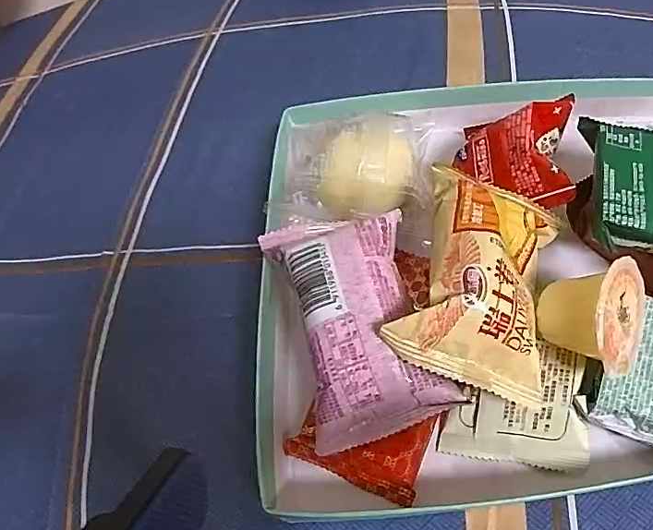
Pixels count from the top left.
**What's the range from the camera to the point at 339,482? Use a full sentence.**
The camera is separated from the point at 339,482 by 23.7 cm.

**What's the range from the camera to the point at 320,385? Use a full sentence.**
The camera is separated from the point at 320,385 by 22.2 cm.

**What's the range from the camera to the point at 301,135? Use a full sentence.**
The camera is separated from the point at 301,135 by 32.7 cm.

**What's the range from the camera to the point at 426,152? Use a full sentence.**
The camera is separated from the point at 426,152 by 33.0 cm.

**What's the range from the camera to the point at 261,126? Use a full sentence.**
The camera is separated from the point at 261,126 by 37.6 cm.

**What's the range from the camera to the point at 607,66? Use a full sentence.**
The camera is separated from the point at 607,66 by 35.0 cm.

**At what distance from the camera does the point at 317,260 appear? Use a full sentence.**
Along the camera's viewing axis, the point at 317,260 is 24.0 cm out.

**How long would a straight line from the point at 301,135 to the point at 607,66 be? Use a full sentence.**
The actual distance between the point at 301,135 and the point at 607,66 is close to 22.2 cm.

